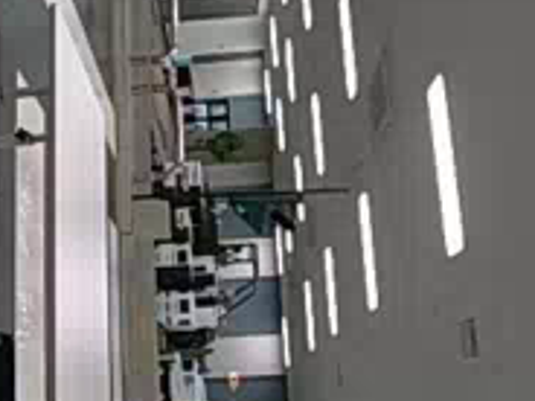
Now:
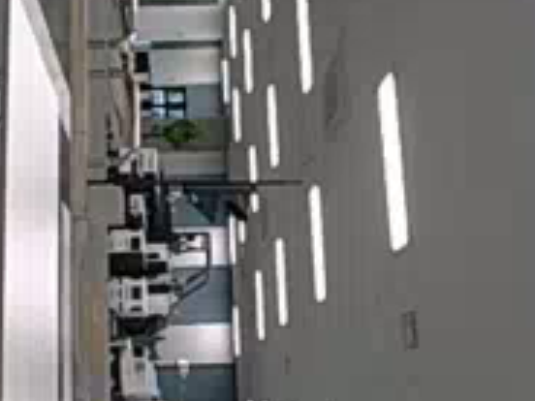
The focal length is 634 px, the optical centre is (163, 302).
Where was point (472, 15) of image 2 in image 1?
[526, 10]
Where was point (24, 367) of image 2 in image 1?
[77, 385]
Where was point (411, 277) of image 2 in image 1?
[469, 284]
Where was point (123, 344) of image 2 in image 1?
[172, 358]
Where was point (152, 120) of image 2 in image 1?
[196, 133]
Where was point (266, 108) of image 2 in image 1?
[310, 117]
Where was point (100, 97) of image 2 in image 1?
[143, 112]
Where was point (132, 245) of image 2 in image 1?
[179, 258]
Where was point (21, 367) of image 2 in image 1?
[74, 385]
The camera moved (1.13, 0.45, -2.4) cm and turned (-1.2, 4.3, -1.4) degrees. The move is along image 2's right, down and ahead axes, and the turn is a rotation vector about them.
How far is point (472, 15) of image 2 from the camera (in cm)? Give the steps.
Same point in image 1: (526, 10)
Lens distortion: small
Without the rotation = (526, 10) rotated by (1.2, -4.3, 1.4) degrees = (475, 14)
Parallax in x = 475 - 472 = 3 px, too small to triangulate
Depth by eye ≈ 345.9 cm
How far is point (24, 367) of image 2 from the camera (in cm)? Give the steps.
Same point in image 1: (77, 385)
Lens distortion: small
Without the rotation = (77, 385) rotated by (1.2, -4.3, 1.4) degrees = (26, 370)
Parallax in y = 370 - 367 = 3 px, too small to triangulate
Depth by eye ≈ 146.9 cm
